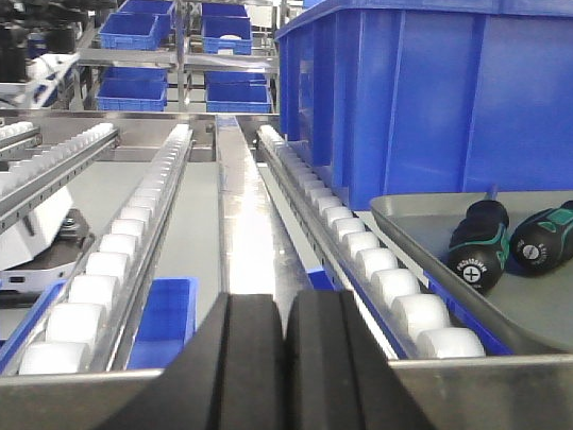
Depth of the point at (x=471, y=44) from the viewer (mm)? 396 mm from the camera.
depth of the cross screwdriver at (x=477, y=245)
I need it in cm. 27.7 cm, roughly.
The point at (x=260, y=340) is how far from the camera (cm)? That's 9.2 cm.
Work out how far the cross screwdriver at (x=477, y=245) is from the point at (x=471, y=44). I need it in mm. About 194 mm apart.
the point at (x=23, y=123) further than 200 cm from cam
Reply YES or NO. NO
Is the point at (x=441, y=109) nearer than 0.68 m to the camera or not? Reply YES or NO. YES
